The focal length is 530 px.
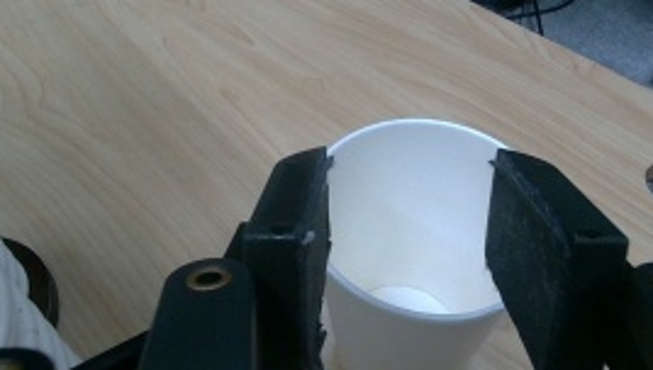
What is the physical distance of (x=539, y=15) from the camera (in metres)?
1.610

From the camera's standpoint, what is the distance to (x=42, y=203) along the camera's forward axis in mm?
325

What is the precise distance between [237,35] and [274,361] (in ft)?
1.327

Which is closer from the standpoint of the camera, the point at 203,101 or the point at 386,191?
the point at 386,191

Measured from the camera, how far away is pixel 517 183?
90mm

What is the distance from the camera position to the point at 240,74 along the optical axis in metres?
0.411

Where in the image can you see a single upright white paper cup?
[408,281]

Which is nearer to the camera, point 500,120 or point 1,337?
point 1,337

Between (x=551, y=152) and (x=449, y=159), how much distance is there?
0.172 metres

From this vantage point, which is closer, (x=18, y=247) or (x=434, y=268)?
(x=434, y=268)

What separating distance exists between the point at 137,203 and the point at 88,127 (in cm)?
8.4

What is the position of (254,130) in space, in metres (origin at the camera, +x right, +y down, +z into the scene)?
(-0.049, -0.038, 0.368)

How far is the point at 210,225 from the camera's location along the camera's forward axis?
12.32 inches

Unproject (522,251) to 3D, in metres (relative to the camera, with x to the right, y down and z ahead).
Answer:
(0.033, 0.011, 0.087)

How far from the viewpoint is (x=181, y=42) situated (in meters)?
0.440

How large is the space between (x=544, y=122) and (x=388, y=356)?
0.249 metres

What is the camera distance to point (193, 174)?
1.117 ft

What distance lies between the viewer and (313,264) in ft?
0.266
